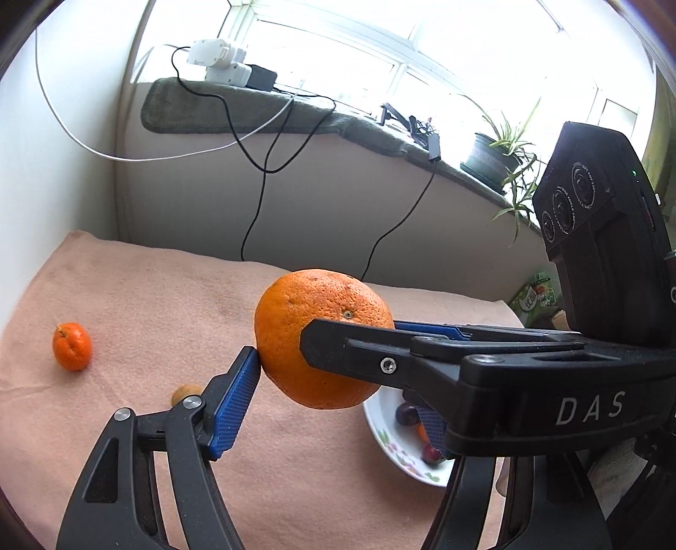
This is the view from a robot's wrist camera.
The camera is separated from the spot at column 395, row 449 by 17.1 centimeters.
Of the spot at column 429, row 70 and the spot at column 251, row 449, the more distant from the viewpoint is the spot at column 429, row 70.
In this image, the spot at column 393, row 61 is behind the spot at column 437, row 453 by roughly 64.5 centimeters.
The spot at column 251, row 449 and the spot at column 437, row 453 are 14.9 centimeters apart.
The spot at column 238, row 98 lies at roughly 28.0 centimeters from the camera.
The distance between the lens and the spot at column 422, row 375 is 6.2 centimeters.
